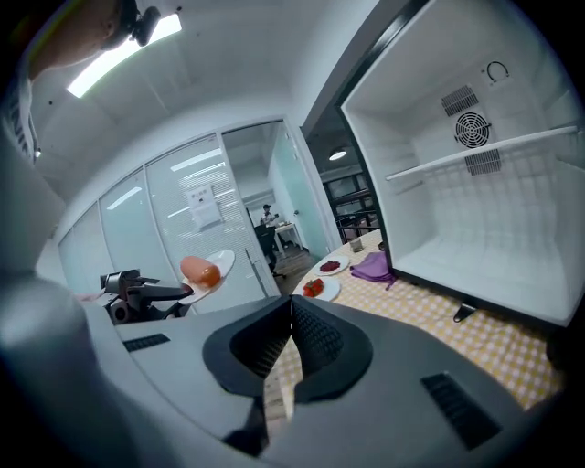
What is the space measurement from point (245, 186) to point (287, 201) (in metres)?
1.352

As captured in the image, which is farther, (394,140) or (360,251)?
(360,251)

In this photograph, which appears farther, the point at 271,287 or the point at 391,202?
the point at 271,287

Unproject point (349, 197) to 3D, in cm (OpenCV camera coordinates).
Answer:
(76.3, -45.8, 176.9)

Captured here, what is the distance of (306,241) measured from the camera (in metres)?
2.537

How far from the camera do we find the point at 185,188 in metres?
1.265

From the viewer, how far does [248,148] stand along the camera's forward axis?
2.165 m

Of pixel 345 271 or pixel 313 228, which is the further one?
pixel 313 228

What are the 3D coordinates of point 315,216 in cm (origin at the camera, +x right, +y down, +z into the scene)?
(29.2, -20.2, 175.8)

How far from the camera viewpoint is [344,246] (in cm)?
68.4

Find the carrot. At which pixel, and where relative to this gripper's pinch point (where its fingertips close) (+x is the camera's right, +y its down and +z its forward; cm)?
[199, 271], offset (-12.6, 0.4, 6.6)

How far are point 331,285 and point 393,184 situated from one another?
12.46 inches

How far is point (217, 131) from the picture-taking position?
1.290 metres

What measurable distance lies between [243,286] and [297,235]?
200.6 centimetres

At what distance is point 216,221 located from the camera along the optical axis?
1370mm

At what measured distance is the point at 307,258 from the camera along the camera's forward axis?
9.035 feet

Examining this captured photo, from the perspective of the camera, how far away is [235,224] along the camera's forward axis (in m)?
1.422

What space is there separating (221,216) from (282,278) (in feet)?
4.574
